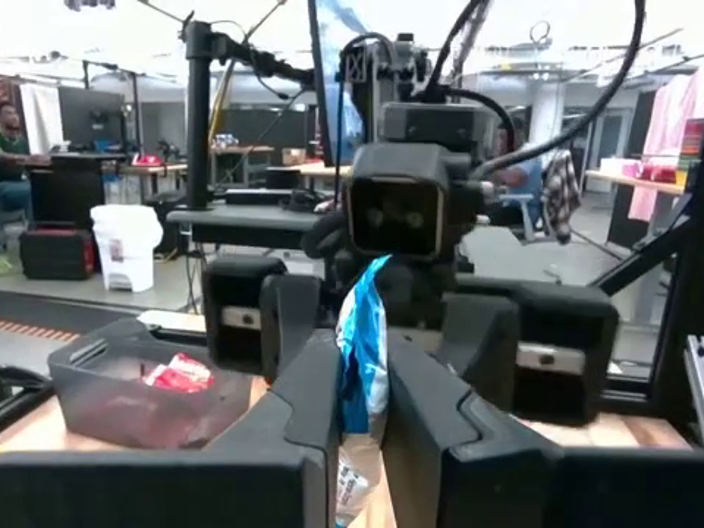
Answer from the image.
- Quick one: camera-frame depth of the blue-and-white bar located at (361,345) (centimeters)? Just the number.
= 10
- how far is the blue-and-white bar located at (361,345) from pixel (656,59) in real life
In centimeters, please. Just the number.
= 515
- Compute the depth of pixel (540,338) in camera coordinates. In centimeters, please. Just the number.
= 21
